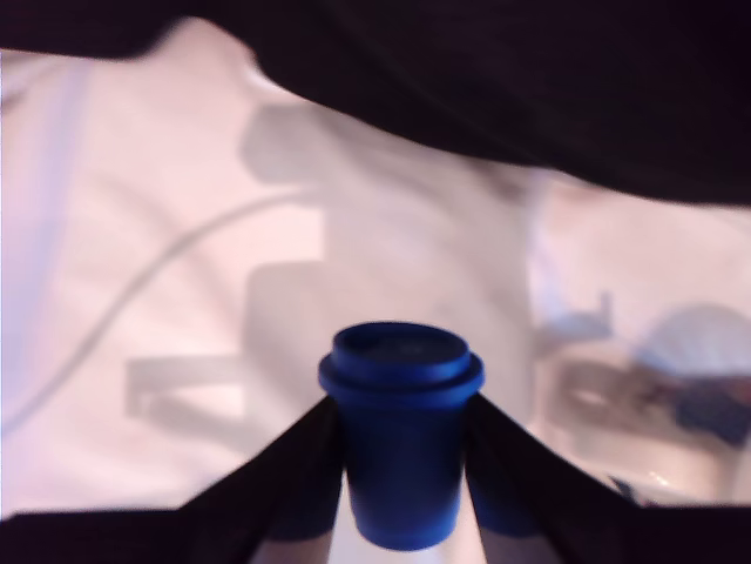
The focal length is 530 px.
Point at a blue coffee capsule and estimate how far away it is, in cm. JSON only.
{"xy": [400, 429], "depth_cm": 10.3}
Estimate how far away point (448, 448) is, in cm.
10.9
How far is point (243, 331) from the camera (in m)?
0.188
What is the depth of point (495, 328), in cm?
21.1
